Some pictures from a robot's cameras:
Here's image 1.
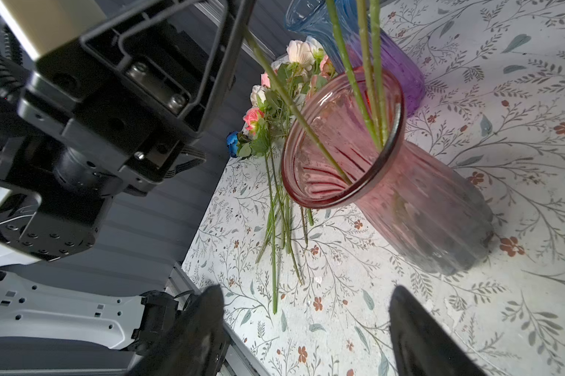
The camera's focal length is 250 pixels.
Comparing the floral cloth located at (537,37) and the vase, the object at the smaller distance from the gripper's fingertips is the vase.
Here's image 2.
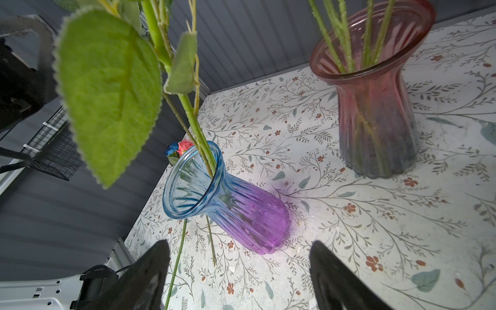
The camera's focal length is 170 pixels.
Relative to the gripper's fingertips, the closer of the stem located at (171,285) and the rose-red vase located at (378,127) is the rose-red vase.
